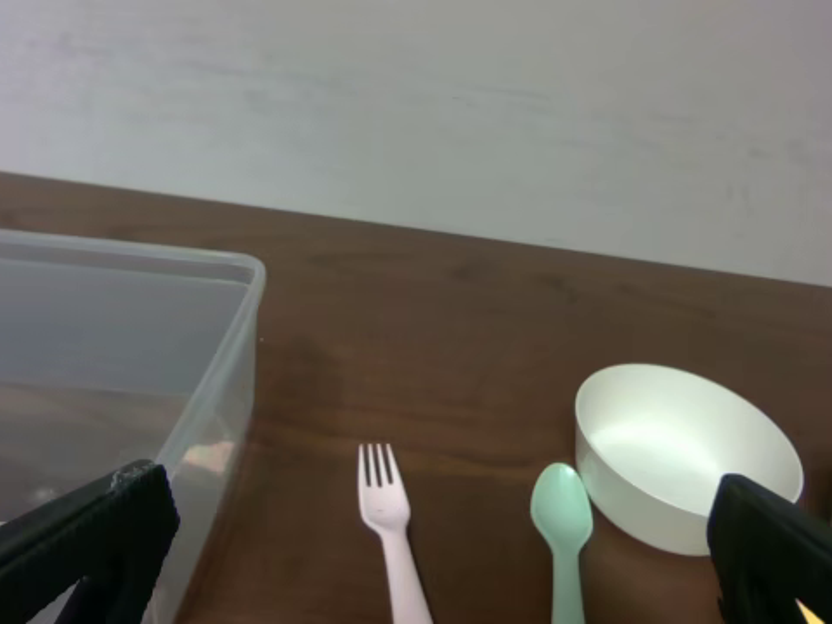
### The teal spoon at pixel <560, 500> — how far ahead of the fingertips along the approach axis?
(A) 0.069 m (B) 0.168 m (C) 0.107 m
(B) 0.168 m

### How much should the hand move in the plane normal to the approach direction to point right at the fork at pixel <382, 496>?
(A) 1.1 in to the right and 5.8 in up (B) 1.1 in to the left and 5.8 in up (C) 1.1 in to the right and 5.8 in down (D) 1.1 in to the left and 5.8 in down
(D) 1.1 in to the left and 5.8 in down

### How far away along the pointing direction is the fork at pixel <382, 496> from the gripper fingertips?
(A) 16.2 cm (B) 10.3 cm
(A) 16.2 cm

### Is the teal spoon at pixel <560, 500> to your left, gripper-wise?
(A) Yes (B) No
(B) No

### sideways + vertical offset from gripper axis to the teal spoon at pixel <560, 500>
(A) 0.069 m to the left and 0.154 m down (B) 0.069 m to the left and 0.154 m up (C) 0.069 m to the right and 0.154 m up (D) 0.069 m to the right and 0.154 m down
(D) 0.069 m to the right and 0.154 m down

